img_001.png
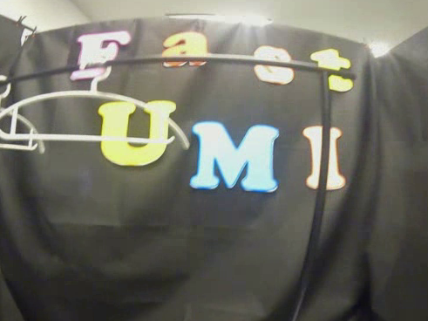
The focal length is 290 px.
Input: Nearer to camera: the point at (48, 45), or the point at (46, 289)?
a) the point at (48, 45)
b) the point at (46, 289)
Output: b
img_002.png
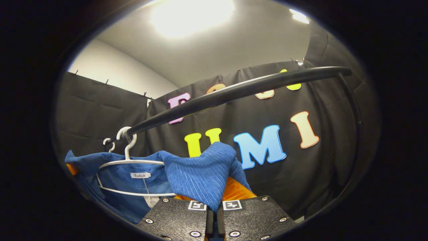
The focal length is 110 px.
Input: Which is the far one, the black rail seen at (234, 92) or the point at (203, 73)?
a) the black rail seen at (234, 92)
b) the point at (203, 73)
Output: b
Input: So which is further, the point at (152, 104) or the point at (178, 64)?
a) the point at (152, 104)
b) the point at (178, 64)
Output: b
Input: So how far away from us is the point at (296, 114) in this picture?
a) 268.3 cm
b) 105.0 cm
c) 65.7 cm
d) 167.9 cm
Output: c
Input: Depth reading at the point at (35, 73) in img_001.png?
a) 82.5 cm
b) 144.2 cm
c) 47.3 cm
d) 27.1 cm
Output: c
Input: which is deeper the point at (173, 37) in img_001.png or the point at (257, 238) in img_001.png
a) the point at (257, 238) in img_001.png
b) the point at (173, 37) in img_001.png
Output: b
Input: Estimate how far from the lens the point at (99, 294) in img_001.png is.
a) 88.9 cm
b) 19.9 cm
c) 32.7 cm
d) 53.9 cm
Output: a
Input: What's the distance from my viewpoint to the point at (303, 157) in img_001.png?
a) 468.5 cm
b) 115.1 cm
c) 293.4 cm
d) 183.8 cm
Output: b
